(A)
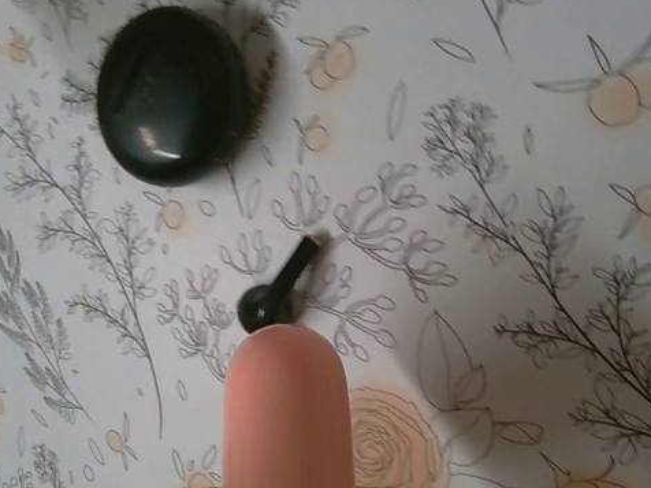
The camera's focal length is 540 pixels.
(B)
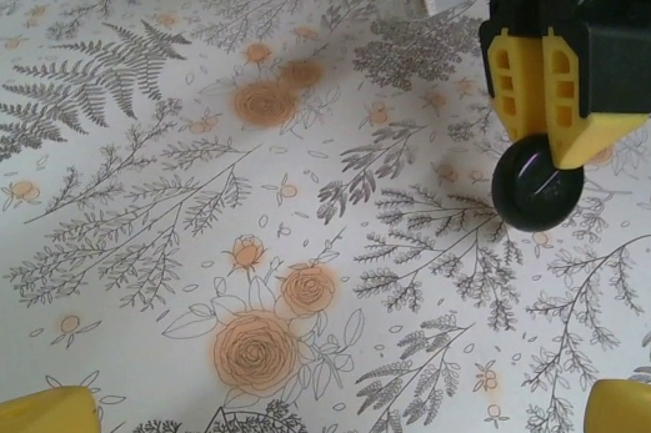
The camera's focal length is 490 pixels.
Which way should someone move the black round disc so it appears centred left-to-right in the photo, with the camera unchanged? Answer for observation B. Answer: left
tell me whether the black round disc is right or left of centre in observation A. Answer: left
